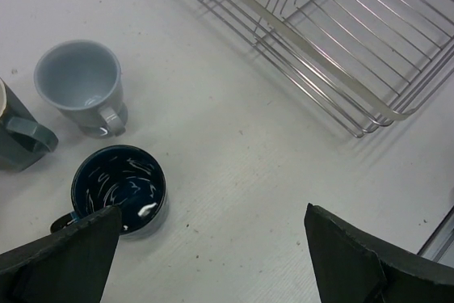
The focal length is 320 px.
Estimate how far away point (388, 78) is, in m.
0.48
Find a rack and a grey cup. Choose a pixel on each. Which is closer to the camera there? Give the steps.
Rack: at (368, 46), depth ≈ 49.3 cm
Grey cup: at (77, 76), depth ≈ 35.4 cm
Comparison: 35.4 < 49.3
Answer: grey cup
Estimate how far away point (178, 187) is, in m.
0.39
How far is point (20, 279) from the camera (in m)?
0.08
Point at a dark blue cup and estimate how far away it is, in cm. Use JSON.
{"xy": [122, 177], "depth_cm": 34.8}
